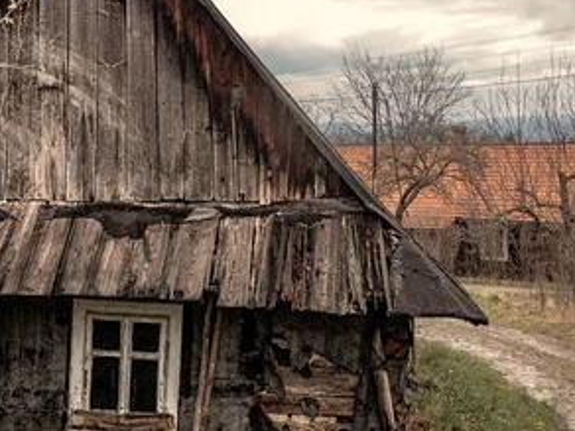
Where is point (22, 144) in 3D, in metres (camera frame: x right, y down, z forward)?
(-3.18, -0.85, 9.69)

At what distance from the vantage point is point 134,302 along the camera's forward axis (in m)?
9.49

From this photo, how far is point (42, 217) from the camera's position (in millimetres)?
9495

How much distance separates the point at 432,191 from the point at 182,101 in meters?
27.0

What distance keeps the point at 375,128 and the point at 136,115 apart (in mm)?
25749

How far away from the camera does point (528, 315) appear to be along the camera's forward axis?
76.5 feet

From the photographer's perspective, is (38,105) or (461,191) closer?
(38,105)

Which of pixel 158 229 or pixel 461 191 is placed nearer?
pixel 158 229

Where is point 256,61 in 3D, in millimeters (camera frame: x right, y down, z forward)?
(-357, -1792, 9500)

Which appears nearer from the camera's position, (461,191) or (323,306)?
(323,306)

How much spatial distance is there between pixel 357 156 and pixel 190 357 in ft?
106

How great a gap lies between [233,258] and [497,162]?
27748mm

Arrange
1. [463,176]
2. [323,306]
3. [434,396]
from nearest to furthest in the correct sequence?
[323,306] < [434,396] < [463,176]

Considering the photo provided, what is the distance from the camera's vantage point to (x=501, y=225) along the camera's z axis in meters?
31.9

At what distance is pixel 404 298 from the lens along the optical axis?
8883mm

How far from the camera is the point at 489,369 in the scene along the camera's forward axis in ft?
54.3

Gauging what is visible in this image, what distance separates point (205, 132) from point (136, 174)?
95 centimetres

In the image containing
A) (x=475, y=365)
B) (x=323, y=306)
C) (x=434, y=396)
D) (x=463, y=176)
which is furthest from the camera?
(x=463, y=176)

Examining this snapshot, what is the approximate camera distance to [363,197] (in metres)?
9.46

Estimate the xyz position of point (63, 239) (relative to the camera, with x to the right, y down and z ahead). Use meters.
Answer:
(-2.53, 0.27, 9.22)

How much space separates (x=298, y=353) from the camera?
949 cm

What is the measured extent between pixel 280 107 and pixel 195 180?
131 cm

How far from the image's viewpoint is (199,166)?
9635mm
